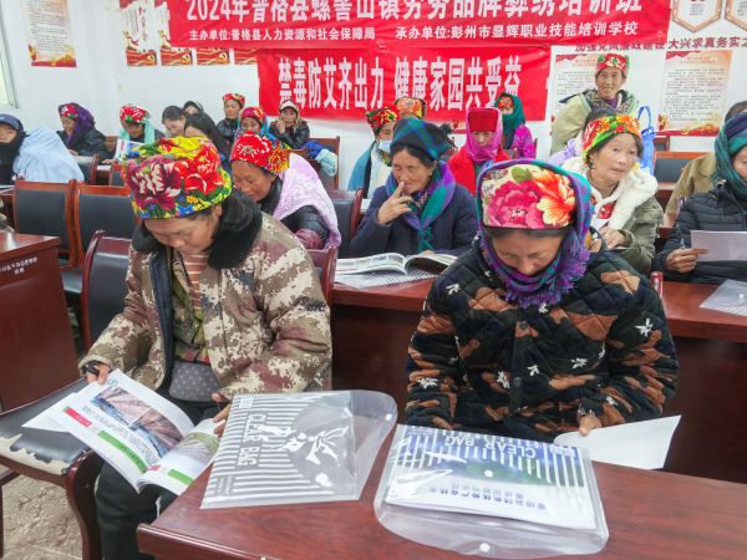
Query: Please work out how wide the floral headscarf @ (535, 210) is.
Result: approximately 0.26m
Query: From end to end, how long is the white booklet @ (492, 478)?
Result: approximately 0.31m
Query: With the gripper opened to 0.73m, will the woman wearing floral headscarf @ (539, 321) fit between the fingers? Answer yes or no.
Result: yes
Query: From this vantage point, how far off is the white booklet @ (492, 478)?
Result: approximately 1.07m
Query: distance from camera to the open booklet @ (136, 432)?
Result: approximately 1.45m
